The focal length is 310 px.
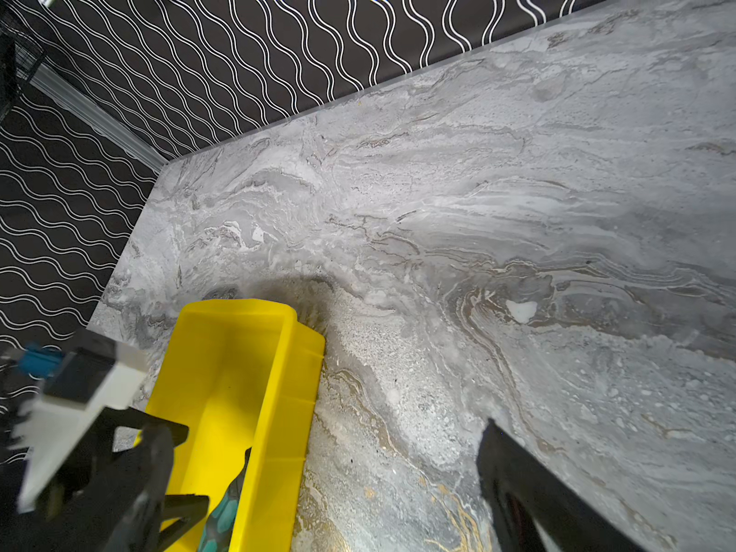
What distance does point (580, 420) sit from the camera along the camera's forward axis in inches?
8.93

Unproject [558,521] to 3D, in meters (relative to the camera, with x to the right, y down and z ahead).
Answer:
(0.040, 0.049, 0.072)

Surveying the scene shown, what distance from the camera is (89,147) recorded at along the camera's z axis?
66.5 centimetres

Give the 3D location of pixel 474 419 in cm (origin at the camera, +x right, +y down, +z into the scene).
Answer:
(7.9, 10.2, 25.1)

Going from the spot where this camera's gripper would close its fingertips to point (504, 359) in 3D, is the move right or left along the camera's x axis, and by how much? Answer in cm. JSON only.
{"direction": "right", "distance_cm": 11.8}

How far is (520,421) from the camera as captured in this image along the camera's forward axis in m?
0.239

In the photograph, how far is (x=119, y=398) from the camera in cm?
17.6

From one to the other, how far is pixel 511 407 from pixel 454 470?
61mm

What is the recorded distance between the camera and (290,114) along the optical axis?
0.586 m

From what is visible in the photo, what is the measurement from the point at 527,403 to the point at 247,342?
300mm

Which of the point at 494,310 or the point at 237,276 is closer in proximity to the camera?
the point at 494,310

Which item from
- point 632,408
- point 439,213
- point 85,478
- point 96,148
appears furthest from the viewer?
point 96,148

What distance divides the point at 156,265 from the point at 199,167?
22.7 cm

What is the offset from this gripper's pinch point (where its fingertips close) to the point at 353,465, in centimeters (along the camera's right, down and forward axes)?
(-0.1, 10.7, 17.9)

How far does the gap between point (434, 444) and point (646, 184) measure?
24.7 centimetres

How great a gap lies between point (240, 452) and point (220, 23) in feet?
1.901

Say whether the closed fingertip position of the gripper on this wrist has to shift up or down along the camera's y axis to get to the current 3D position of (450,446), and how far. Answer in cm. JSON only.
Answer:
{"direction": "down", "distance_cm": 7.4}

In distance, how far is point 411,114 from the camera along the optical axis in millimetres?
407

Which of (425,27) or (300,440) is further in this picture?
(425,27)

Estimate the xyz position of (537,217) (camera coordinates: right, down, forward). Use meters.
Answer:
(0.145, -0.048, 0.289)

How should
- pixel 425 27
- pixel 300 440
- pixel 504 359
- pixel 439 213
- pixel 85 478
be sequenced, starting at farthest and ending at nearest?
pixel 425 27, pixel 439 213, pixel 300 440, pixel 504 359, pixel 85 478

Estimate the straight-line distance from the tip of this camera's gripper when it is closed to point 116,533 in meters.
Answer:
0.053

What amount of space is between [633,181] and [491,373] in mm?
178

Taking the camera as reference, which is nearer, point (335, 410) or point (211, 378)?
point (335, 410)

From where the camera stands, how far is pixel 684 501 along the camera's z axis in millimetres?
198

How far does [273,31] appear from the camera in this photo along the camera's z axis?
455mm

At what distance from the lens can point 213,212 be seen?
0.543m
